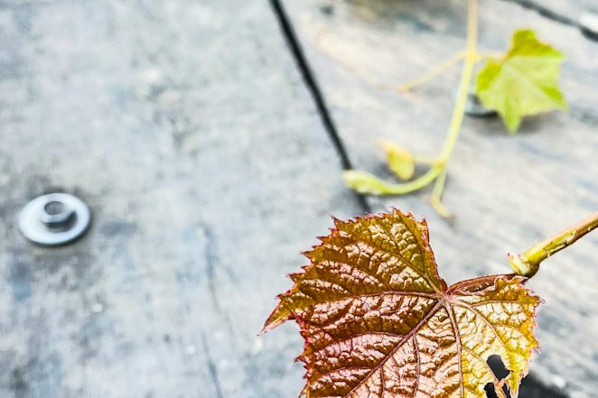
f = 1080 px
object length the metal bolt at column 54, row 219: 0.022 m
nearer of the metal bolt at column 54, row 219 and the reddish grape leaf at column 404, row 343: The reddish grape leaf
